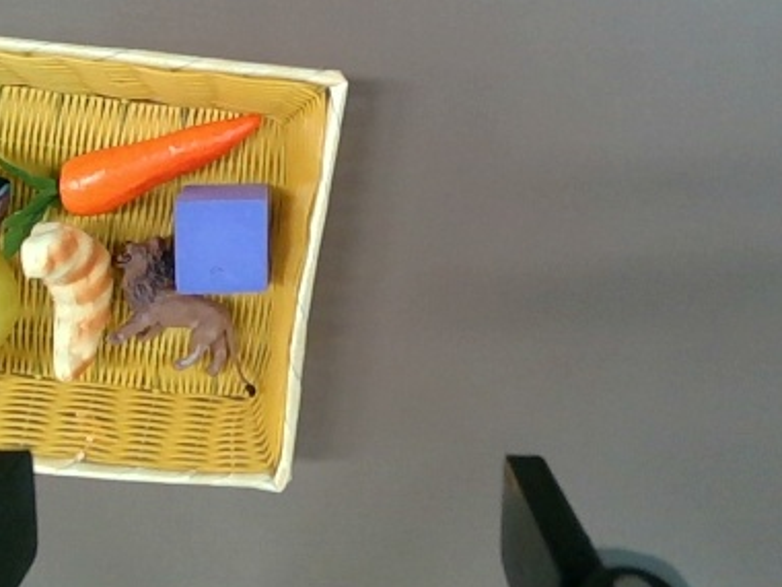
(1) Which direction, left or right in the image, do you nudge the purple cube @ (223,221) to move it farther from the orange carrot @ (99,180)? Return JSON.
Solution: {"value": "right"}
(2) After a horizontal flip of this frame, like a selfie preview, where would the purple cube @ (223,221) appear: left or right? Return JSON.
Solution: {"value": "right"}
